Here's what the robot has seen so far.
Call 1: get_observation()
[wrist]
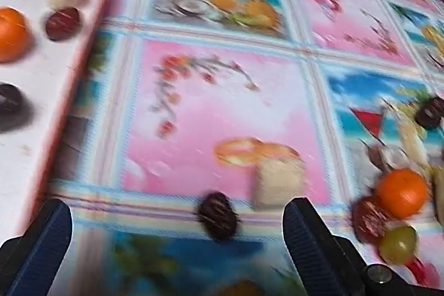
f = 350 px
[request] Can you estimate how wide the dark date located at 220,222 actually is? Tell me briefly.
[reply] Close to 1.7 cm.
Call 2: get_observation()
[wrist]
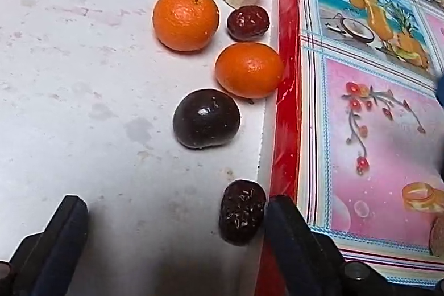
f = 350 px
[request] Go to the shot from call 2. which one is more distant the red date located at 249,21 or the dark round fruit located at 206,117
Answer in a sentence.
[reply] That would be the red date.
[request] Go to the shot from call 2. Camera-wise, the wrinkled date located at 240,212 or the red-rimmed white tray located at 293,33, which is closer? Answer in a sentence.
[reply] It looks like the wrinkled date is nearer.
